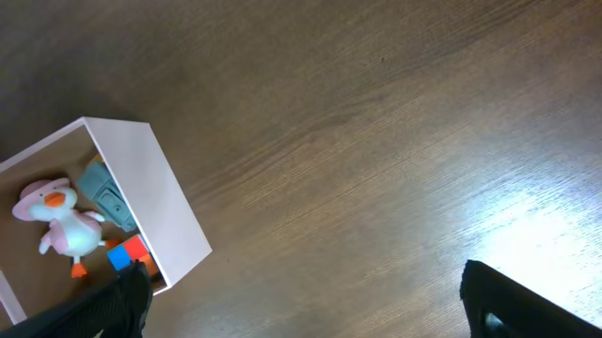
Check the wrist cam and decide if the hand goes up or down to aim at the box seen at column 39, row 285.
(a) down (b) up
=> (a)
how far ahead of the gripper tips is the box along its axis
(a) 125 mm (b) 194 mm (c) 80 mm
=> (b)
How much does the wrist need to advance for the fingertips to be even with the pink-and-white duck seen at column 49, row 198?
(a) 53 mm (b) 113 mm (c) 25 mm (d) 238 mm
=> (d)
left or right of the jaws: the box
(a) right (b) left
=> (b)
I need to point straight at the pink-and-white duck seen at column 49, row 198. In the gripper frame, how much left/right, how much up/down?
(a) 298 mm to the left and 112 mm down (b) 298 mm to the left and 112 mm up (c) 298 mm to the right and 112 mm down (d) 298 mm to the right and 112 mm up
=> (a)
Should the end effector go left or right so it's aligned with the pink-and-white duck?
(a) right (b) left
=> (b)
